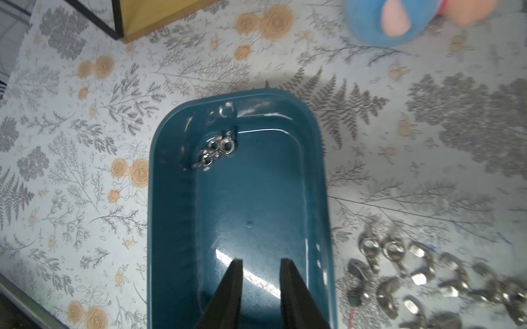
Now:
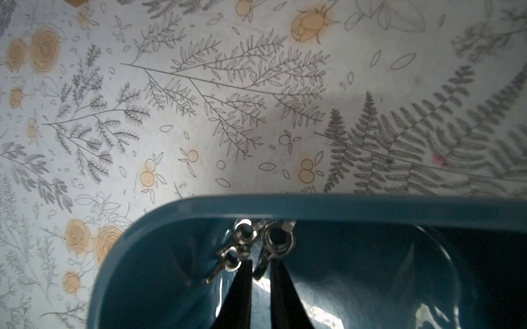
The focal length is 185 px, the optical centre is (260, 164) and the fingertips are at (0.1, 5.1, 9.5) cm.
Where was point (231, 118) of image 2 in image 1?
[207, 95]
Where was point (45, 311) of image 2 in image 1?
[94, 218]
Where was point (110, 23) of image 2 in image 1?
[145, 52]
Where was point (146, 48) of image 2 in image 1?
[165, 64]
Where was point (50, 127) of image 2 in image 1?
[105, 108]
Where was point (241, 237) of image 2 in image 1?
[211, 147]
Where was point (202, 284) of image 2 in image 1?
[191, 169]
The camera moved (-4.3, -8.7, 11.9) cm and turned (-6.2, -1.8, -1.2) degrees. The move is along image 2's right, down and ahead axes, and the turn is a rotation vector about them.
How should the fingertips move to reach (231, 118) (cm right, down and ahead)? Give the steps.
In image 1: (207, 95)
Lens distortion: small, but non-square pixels can throw off triangulation
Depth ~ 12.3 cm
Right of the camera ~ -2.0 cm
Down from the camera ~ -2.9 cm
From the fingertips = (right, down, depth) - fingertips = (-2.0, -2.9, 12.3) - (0.1, 5.1, 9.5) = (-2.1, -8.0, 2.8) cm
If I closed now, would that point be between the fingertips? no
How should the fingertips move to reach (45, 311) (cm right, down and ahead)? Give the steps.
In image 1: (94, 218)
Lens distortion: small
With the camera's turn undone = (94, 218) rotated by (6.2, 1.8, 1.2) degrees = (107, 193)
Parallax in y = 193 - 311 = -118 px
Pixels from centre = 193 - 164 = 29 px
Depth = (focal length * move down - pixels from centre * move ahead) / parallax = (185 * (-8.7) - 29 * 11.9) / (-118) = (-1609.5 - 345.1) / (-118) = -1954.6 / (-118) = 16.6 cm
Right of the camera ~ -19.4 cm
Down from the camera ~ 12.4 cm
From the fingertips = (right, down, depth) - fingertips = (-19.4, 12.4, 16.6) - (0.1, 5.1, 9.5) = (-19.5, 7.3, 7.1) cm
If I closed now, would that point be between the fingertips? no
